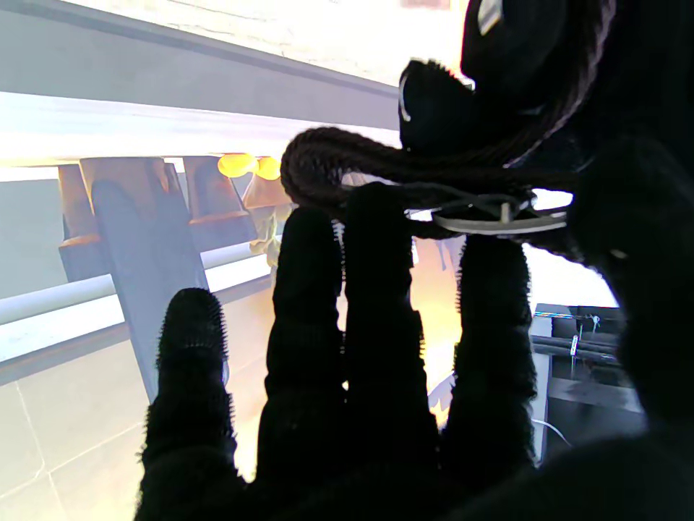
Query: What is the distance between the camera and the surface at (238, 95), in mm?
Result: 490
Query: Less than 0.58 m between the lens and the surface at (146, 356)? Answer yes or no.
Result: Yes
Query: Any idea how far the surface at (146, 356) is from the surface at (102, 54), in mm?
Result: 282
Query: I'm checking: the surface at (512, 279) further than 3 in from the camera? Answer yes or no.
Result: Yes
